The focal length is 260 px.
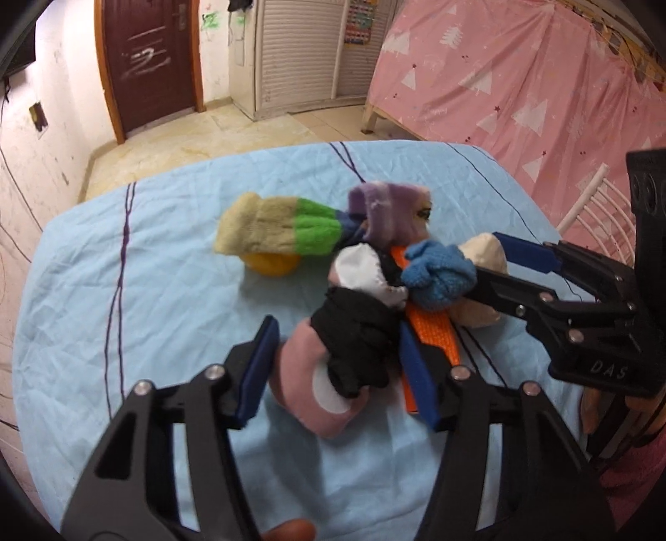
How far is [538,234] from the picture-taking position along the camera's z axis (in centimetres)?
21.8

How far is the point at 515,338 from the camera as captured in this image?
0.464 feet

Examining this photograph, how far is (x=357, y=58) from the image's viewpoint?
1.777m

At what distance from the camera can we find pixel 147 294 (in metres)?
0.124

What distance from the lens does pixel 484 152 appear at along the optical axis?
30.6cm

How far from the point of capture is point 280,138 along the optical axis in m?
1.610

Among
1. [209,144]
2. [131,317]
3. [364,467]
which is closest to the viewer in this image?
[364,467]

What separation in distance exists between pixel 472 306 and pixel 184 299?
16.1cm

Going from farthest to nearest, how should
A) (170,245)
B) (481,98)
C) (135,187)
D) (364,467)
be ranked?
1. (481,98)
2. (135,187)
3. (170,245)
4. (364,467)

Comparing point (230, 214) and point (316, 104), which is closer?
point (230, 214)

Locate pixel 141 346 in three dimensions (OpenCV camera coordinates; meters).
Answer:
(-0.108, 0.046, 0.106)

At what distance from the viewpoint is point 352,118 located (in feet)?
6.366

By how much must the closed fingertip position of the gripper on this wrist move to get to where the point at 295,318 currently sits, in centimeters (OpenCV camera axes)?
(-2.2, -0.5, 0.2)

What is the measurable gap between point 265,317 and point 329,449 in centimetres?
7.0

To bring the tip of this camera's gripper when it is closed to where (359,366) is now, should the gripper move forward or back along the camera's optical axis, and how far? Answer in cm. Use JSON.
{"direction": "back", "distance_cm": 3.5}

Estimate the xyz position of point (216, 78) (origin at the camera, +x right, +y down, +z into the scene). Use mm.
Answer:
(-1095, -1672, 1686)

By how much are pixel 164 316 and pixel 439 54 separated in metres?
1.717

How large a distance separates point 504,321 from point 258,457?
172mm

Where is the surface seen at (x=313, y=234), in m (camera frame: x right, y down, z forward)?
(-0.012, -0.014, 0.125)

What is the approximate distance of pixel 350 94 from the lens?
2080 millimetres

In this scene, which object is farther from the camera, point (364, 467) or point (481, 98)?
point (481, 98)

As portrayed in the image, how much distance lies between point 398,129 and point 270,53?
44.95 inches

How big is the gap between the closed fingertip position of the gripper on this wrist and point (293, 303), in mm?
28

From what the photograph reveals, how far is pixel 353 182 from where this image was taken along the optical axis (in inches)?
8.12

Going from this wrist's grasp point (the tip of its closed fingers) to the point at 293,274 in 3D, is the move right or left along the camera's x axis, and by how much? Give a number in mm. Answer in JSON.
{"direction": "left", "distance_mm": 25}

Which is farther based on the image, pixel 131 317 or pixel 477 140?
pixel 477 140

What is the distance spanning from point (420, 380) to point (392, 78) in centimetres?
181.8
